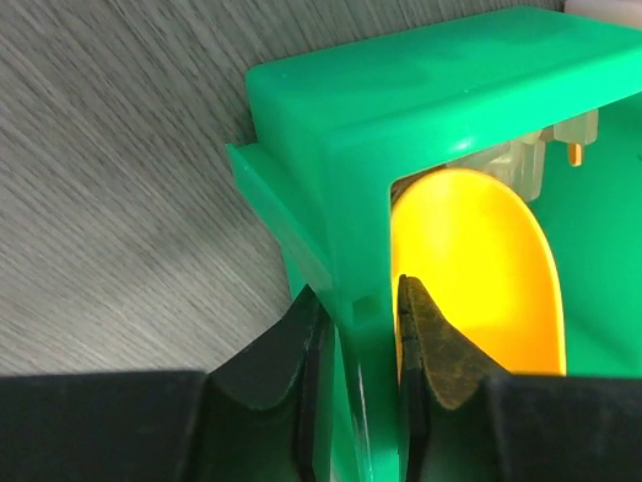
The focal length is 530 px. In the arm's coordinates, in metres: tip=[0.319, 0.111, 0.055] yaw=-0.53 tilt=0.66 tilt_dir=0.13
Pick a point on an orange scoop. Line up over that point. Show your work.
Orange scoop: at (469, 241)
Spot straight below the gripper: (303, 226)
Offset right in the image: about 0.045 m
Offset up in the image: about -0.003 m
Image right, in the arm's axes = (cos(yaw), sin(yaw)) = (cos(-0.53), sin(-0.53)) = (0.863, -0.506)
Image up, in the arm's axes = (-sin(yaw), cos(yaw)) = (0.506, 0.863)
Move = offset right * image right + offset up * image up = 0.045 * (0.863, -0.506) + (-0.003) * (0.506, 0.863) = (0.037, -0.025) m
New position = tip + move = (0.319, 0.111) + (0.037, -0.025) = (0.356, 0.086) m
Length of the move = sqrt(0.037^2 + (-0.025)^2) = 0.045 m
Lined up to begin with (within 0.02 m)? 0.045 >= 0.02, so no
